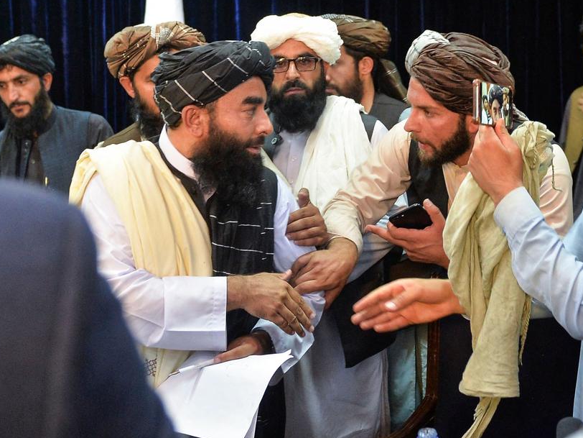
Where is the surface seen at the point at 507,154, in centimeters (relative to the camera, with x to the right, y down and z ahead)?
(52, -16, 201)

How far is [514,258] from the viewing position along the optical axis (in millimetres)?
1926

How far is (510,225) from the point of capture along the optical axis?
1.91 m

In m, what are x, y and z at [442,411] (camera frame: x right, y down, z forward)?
(0.46, 0.58, 2.54)

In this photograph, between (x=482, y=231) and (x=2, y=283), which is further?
(x=482, y=231)

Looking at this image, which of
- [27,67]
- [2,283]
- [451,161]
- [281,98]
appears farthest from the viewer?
[27,67]

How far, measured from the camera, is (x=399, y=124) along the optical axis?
298 cm

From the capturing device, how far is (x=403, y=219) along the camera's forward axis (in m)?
2.68

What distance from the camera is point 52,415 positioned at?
69 centimetres

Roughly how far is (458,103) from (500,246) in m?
0.65

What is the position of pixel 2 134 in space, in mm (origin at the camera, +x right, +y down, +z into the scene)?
(-1625, -472, 4827)

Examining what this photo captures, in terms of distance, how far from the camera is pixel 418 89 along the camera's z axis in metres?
2.71

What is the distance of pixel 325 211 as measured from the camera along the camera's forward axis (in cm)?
300

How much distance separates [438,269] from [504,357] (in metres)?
0.72

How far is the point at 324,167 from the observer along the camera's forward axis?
3271mm

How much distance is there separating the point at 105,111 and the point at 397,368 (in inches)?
136

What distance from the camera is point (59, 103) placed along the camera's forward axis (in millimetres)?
5919

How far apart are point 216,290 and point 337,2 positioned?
4.56 m

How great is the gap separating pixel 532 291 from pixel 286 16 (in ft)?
6.27

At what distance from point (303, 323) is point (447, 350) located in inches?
18.8

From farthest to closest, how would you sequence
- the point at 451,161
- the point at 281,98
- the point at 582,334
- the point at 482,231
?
the point at 281,98 > the point at 451,161 > the point at 482,231 > the point at 582,334

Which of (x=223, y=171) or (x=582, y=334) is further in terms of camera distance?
(x=223, y=171)

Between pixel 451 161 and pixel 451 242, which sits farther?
pixel 451 161
